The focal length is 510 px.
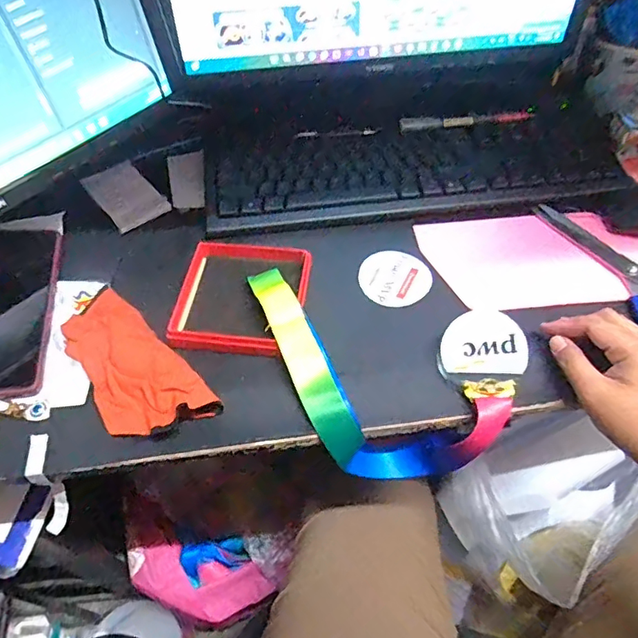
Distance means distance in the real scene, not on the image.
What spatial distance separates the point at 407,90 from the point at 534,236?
21.4 cm

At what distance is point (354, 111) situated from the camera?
570mm

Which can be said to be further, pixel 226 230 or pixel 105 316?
pixel 226 230

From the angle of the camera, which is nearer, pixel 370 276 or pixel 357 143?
pixel 370 276

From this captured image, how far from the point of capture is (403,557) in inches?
20.31

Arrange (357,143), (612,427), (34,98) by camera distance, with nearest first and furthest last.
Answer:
(612,427) → (34,98) → (357,143)

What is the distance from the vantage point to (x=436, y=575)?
52.3cm

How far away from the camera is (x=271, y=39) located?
521 mm

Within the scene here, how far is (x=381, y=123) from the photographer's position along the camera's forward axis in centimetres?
57.5

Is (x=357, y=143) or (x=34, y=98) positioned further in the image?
(x=357, y=143)

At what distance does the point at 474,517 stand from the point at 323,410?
0.305 metres

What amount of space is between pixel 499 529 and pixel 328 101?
1.633ft

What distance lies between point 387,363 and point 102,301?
0.267m

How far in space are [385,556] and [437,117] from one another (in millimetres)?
478

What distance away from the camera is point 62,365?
0.437 metres

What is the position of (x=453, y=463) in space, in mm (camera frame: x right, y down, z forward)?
(111, 119, 421)

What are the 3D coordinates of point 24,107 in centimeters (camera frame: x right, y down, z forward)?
(-24.4, -17.5, 41.5)

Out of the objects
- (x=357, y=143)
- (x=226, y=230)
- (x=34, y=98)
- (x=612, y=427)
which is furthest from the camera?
(x=357, y=143)

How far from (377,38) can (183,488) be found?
646mm

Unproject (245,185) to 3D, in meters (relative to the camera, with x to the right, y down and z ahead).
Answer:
(-0.079, -0.144, 0.541)

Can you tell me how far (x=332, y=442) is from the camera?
0.399 meters

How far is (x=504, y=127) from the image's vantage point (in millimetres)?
565

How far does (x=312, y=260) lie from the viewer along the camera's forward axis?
1.607ft
